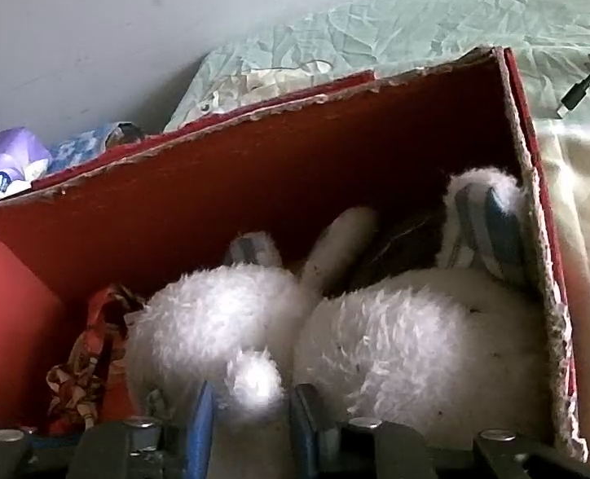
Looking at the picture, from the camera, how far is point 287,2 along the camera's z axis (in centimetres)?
61.4

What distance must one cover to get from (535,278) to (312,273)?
0.100 m

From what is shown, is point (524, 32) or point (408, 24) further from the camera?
point (408, 24)

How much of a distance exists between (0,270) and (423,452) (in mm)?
308

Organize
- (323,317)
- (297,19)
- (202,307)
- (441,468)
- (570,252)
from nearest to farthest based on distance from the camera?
(441,468), (323,317), (202,307), (570,252), (297,19)

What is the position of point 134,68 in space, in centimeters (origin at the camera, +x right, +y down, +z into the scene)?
(-19.4, -21.0, 70.7)

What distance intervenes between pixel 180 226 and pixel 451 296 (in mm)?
171

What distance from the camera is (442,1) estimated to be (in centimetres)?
51.5

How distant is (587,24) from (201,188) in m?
0.327

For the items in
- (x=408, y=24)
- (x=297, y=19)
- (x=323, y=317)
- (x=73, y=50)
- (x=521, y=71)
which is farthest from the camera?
(x=73, y=50)

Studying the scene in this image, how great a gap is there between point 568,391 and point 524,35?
385 mm

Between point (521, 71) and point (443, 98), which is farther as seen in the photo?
point (521, 71)

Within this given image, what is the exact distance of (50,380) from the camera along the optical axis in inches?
11.46

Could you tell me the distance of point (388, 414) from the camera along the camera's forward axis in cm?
13.8

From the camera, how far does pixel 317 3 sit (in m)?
0.608

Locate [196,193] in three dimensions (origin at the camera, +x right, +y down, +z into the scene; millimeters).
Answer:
(-44, -21, 274)

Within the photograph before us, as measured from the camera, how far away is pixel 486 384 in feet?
0.440

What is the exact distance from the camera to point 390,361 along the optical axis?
0.141 meters

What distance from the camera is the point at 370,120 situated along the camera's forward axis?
0.231 metres

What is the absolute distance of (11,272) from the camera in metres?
0.333

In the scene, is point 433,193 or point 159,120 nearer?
point 433,193

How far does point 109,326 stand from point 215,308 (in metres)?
0.145

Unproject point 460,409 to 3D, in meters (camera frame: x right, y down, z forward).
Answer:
(0.039, 0.039, 0.133)
